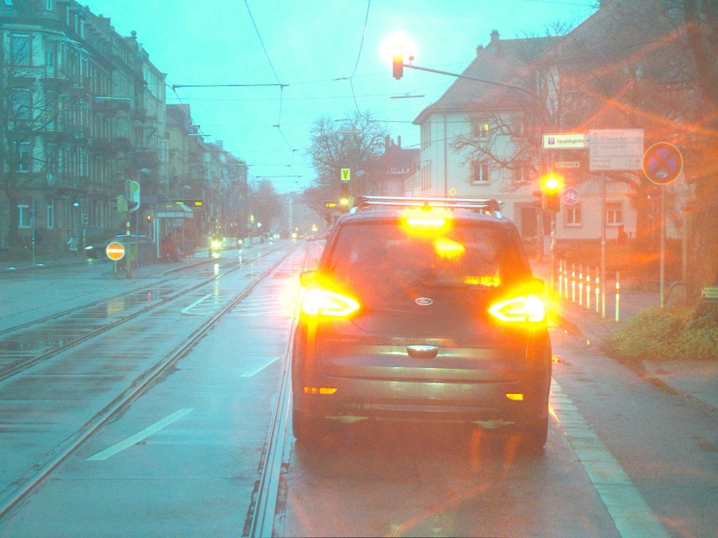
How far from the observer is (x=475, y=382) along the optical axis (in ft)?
33.8

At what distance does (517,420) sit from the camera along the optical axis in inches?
404

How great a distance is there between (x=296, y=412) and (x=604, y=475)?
6.84ft

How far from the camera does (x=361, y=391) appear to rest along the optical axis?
10378 millimetres

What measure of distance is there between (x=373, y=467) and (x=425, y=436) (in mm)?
409

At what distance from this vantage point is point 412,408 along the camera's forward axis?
33.8 ft

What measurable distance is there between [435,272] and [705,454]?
2752 millimetres

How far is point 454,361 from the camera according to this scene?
1028cm

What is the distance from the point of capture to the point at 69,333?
171 feet

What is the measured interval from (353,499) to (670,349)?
10.3 metres

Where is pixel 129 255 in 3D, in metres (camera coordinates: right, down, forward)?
(-7.80, -0.46, 52.40)

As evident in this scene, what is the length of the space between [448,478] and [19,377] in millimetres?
43588

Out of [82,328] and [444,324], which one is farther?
[82,328]

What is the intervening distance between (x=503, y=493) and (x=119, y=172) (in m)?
44.0

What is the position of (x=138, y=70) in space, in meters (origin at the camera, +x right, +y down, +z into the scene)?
(-7.43, -6.67, 51.99)

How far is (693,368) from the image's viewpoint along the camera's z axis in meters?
18.6

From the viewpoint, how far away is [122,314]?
2061 inches

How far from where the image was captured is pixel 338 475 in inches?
404

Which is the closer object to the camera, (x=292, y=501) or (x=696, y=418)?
(x=292, y=501)

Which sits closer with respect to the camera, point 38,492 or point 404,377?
point 38,492

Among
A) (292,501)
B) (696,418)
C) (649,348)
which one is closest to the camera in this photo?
(292,501)

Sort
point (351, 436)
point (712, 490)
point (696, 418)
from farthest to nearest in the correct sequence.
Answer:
point (696, 418) → point (351, 436) → point (712, 490)

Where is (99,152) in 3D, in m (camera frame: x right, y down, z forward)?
(-8.79, -3.93, 52.17)
